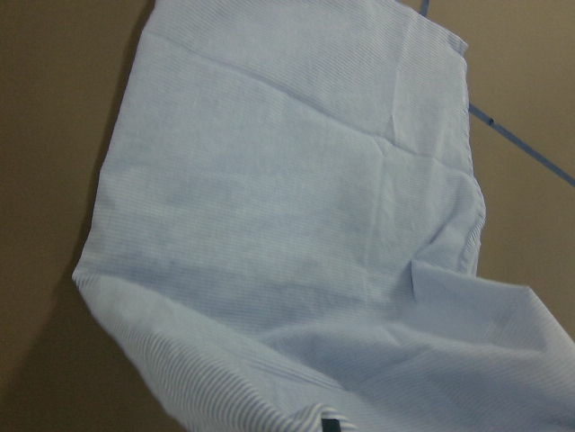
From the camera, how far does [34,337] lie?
0.233 m

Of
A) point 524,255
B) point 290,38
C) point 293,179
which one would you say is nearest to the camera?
point 293,179

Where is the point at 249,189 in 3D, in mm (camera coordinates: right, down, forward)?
(-26, -20, 285)

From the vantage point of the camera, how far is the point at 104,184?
0.841 feet

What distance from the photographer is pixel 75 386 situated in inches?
9.33

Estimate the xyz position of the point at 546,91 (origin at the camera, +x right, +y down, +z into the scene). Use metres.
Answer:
(0.289, -0.142, 0.465)

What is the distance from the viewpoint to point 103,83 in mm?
272

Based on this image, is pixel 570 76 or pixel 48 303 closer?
pixel 48 303

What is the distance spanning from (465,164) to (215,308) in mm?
267

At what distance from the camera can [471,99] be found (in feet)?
1.346

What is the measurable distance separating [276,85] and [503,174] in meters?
0.247

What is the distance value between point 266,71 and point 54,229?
0.590 feet

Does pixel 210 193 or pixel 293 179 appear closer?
pixel 210 193

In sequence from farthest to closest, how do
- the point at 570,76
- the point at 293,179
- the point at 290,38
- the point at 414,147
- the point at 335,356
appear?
1. the point at 570,76
2. the point at 414,147
3. the point at 290,38
4. the point at 293,179
5. the point at 335,356

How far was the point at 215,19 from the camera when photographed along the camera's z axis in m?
0.303

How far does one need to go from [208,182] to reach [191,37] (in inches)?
4.23

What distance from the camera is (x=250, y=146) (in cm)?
29.3

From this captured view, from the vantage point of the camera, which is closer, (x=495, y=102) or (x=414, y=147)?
(x=414, y=147)

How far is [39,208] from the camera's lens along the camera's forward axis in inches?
9.68

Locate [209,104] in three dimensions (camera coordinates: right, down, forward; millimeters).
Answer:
(-54, -78, 289)

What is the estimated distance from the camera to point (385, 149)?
1.130 ft

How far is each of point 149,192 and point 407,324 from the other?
202 millimetres

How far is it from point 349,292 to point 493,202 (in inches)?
7.50
